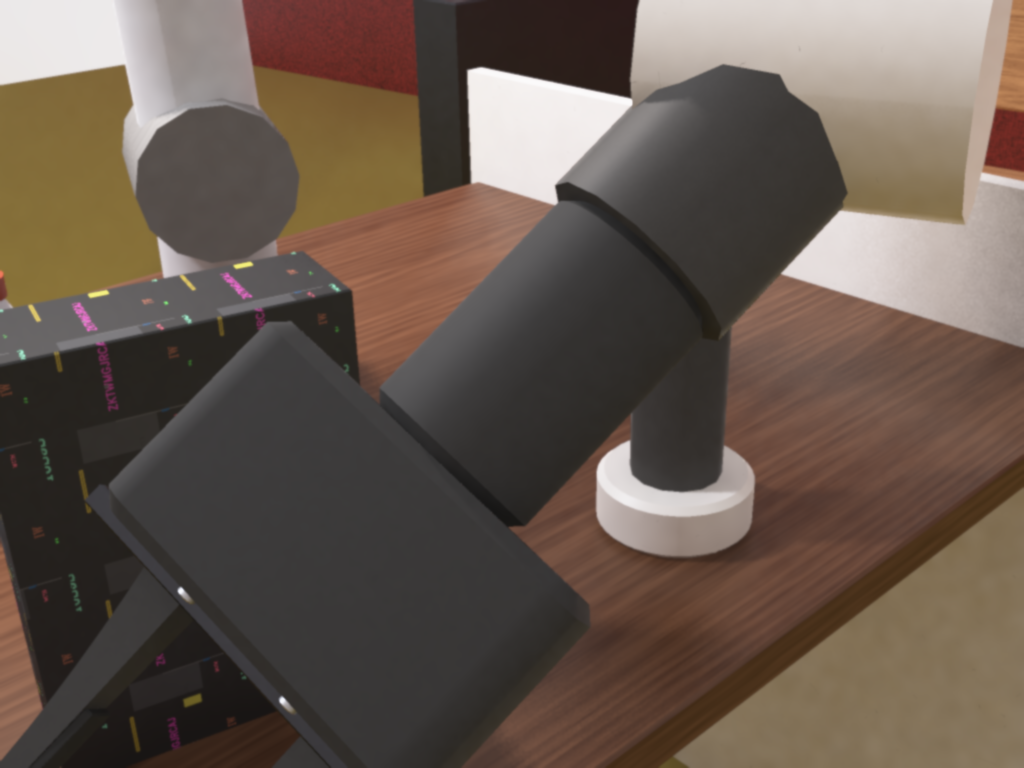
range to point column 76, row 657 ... 52.3 cm.
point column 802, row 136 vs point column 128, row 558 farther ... Point column 128, row 558.
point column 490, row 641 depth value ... 25.2 cm.
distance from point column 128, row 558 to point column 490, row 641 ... 31.1 cm.
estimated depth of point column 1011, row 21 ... 192.0 cm.
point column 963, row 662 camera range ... 109.0 cm.
